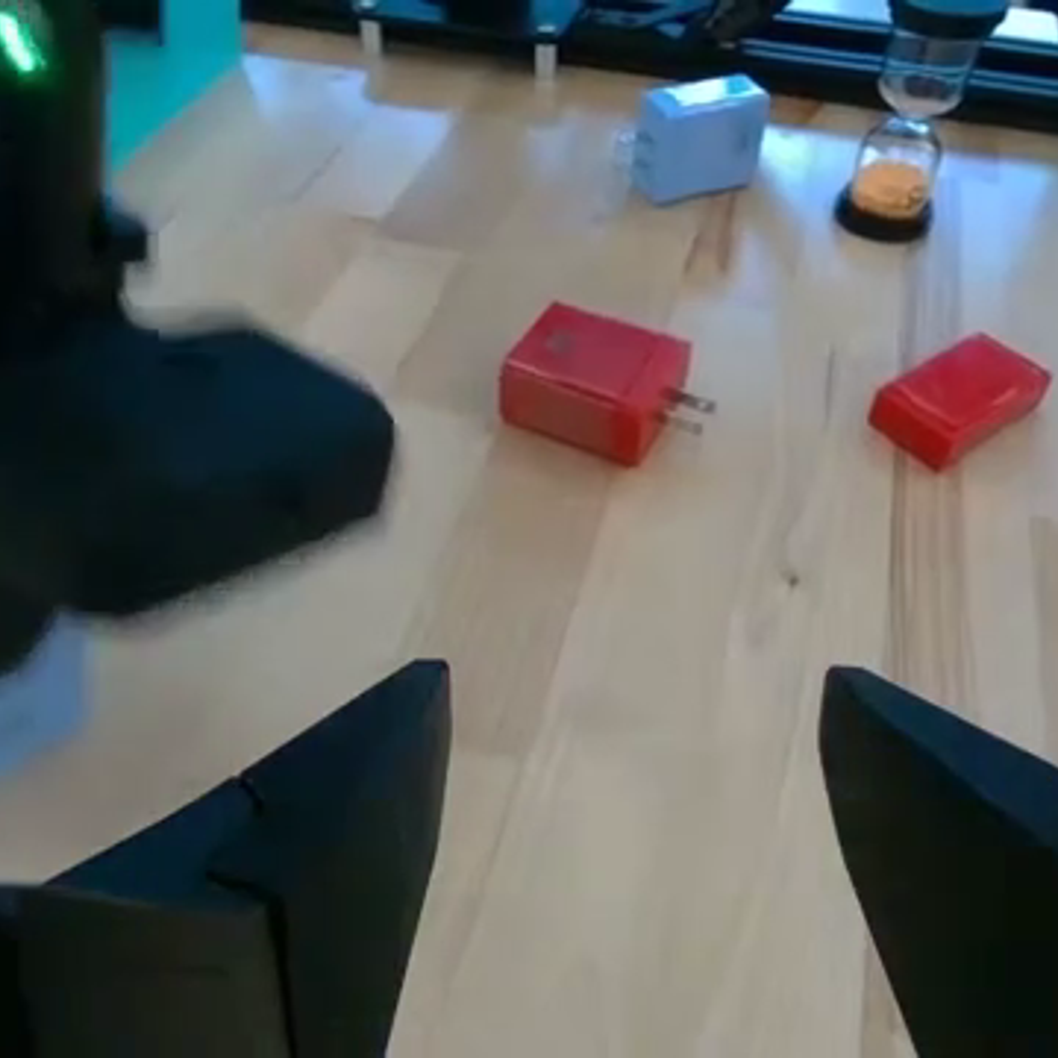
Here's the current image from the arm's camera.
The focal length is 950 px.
Sweeping the red charger block @ (598, 371) closer to the red plug-in block @ (977, 386): fingers go on which side of the red charger block @ (598, 371), right or left, in the camera view? Left.
If things can only be pushed rightward in the camera's view, which of the red charger block @ (598, 371) or the red plug-in block @ (977, 386) should be pushed to widen the gap between them? The red plug-in block.
If fog creeps into the image from the bottom edge, which of the red charger block @ (598, 371) or the pale blue block @ (706, 116) is swallowed first? The red charger block.
